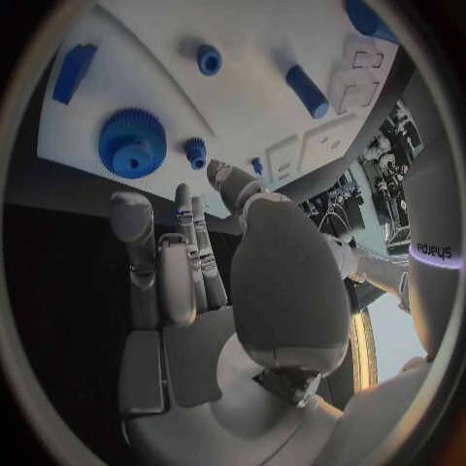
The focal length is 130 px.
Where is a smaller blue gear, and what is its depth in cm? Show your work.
Location: (195, 149)
Edge pixels: (195, 138), (195, 169)
Span in pixels = 169 - 138 = 31 px
Physical span: about 2.7 cm
Depth = focal length * physical span / span in pixels = 130 * 2.7 / 31 = 11.3 cm
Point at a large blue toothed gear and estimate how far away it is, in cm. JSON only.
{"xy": [132, 143], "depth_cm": 7.2}
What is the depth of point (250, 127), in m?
0.131
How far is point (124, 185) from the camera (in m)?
0.129
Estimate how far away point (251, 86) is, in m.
0.085
